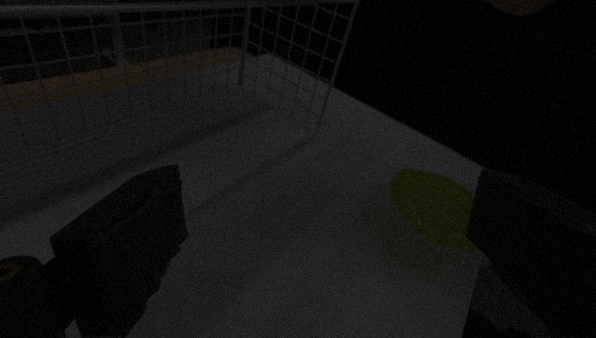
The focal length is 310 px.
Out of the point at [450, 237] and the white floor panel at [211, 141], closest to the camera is the point at [450, 237].
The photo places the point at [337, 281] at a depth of twenty-seven centimetres.
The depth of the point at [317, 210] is thirty-three centimetres.
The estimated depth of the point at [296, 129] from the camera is forty-two centimetres.
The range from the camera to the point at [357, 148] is forty-five centimetres.
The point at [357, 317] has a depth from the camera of twenty-five centimetres.
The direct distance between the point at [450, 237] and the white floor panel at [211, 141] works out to twenty-seven centimetres.
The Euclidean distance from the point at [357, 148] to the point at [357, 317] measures twenty-five centimetres.
